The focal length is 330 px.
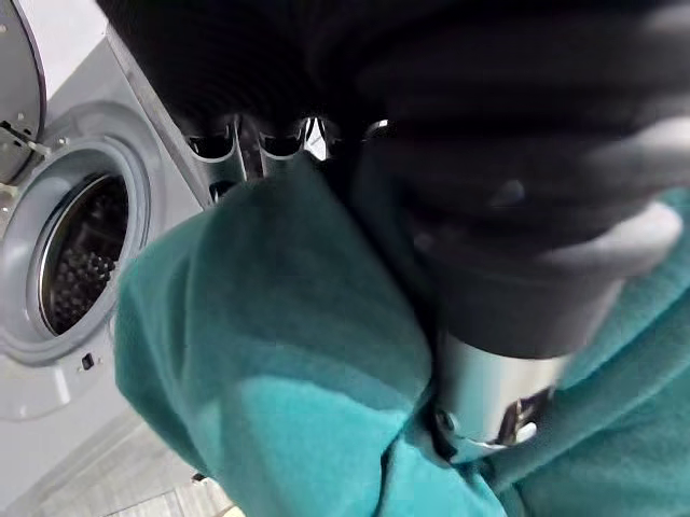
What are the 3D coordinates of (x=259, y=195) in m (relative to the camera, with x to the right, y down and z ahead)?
(-0.025, -0.020, 0.088)

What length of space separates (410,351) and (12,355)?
61.2cm

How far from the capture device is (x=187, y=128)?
10.1 centimetres

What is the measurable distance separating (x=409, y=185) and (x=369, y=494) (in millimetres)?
69

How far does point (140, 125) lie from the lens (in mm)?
456

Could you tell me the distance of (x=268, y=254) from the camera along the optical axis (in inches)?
3.30

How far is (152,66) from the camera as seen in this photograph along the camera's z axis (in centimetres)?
7.7

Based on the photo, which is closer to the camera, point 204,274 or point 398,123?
point 398,123

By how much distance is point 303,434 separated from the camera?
73 millimetres

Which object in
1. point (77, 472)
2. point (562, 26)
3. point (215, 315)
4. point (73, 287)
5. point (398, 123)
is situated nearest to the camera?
point (562, 26)

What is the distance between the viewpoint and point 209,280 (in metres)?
0.082

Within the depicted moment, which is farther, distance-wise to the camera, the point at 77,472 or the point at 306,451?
the point at 77,472

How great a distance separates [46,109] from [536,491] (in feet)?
2.688

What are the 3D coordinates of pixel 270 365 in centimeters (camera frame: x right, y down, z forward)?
(-2.0, 2.3, 7.7)

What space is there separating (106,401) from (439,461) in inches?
16.24

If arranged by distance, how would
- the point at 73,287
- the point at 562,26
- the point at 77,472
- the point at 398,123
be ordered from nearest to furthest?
the point at 562,26 < the point at 398,123 < the point at 77,472 < the point at 73,287

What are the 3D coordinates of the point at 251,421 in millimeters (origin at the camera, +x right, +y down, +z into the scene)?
(-23, 35, 74)

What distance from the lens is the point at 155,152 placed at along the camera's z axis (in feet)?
1.419

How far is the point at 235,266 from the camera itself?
0.083 meters

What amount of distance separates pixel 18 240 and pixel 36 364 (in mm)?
295

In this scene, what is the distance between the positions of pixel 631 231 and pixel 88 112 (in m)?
0.697

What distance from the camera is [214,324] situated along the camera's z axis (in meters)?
0.081
